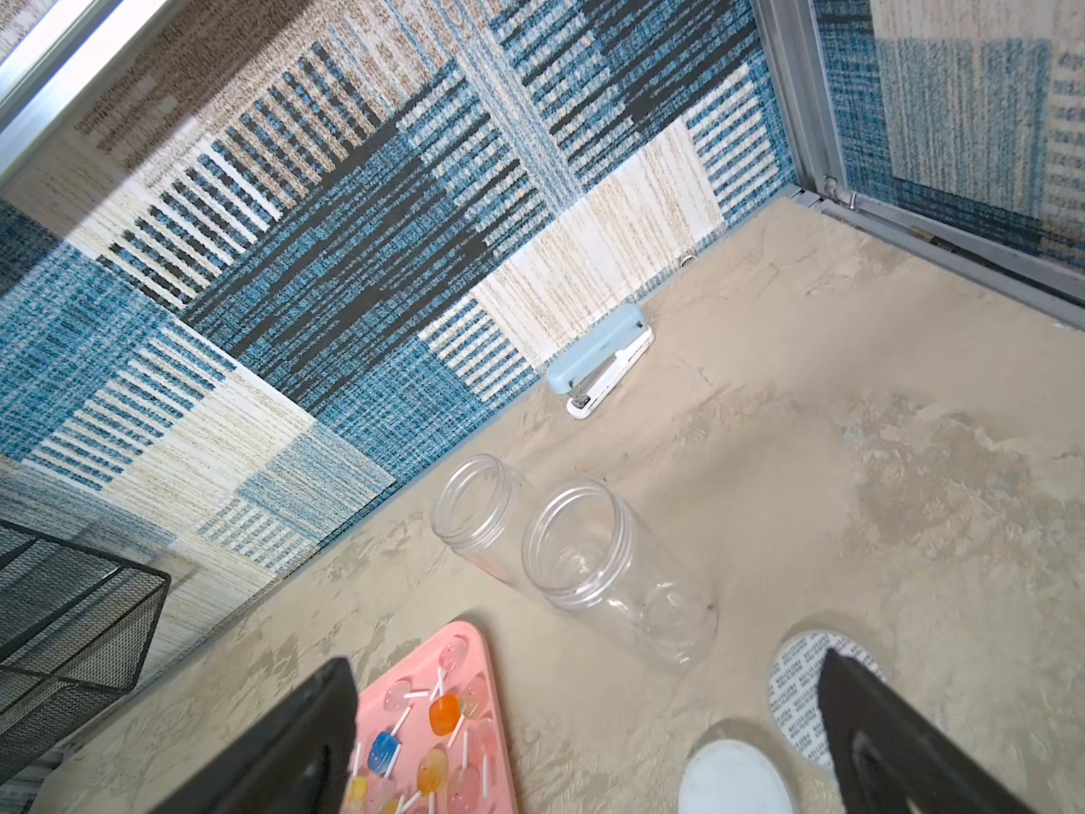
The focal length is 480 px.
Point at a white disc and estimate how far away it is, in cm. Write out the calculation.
Pixel: (737, 812)
Endpoints: (679, 794), (789, 794)
Size in pixels = 789 - 679 = 110 px
True size ≈ 5.0 cm
Distance from the camera = focal length * true size / size in pixels = 480 * 5.0 / 110 = 21.8 cm
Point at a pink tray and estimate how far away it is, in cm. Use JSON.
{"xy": [459, 635], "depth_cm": 37.2}
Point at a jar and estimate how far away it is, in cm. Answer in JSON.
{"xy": [601, 568], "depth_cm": 19.9}
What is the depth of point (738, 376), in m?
0.38
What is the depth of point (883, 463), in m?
0.28
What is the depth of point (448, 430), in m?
0.57
